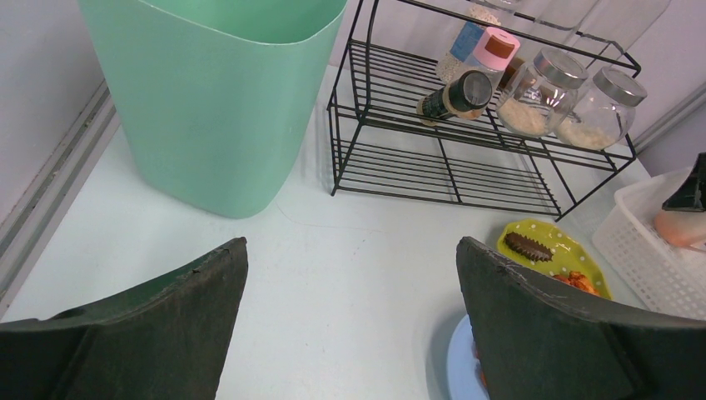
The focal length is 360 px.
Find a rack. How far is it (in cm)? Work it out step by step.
Location: (398, 157)
Edges: (334, 86), (567, 213)
Apparent size = sqrt((567 - 334)^2 + (213 - 86)^2) = 265 px
Actual size: about 50.3 cm
Depth = focal length * actual size / apparent size = 360 * 50.3 / 265 = 68.3 cm
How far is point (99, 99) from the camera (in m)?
0.554
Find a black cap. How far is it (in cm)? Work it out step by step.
Location: (471, 89)
Edges: (454, 106), (489, 78)
Apparent size = sqrt((489 - 454)^2 + (106 - 78)^2) = 45 px
Actual size: about 4.6 cm
Depth = focal length * actual size / apparent size = 360 * 4.6 / 45 = 36.8 cm
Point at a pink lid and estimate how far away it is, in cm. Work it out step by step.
Location: (496, 49)
Edges: (480, 40), (511, 58)
Apparent size = sqrt((511 - 480)^2 + (58 - 40)^2) = 36 px
Actual size: about 4.3 cm
Depth = focal length * actual size / apparent size = 360 * 4.3 / 36 = 43.0 cm
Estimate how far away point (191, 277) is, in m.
0.100
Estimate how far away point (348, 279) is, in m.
0.456
